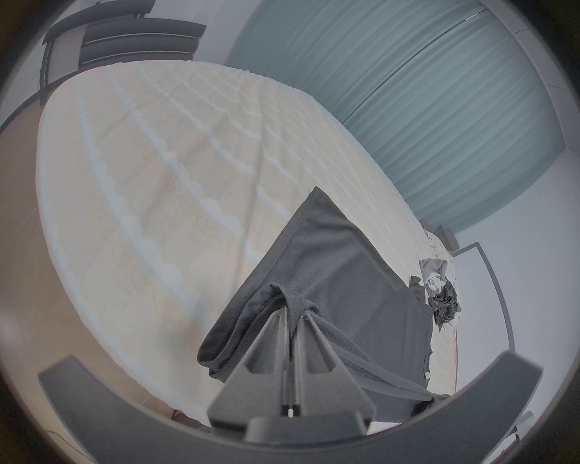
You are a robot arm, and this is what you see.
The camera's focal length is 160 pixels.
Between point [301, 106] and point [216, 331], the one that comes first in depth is point [216, 331].
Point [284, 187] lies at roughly 0.243 metres from the camera.
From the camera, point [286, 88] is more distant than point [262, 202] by 0.481 metres.
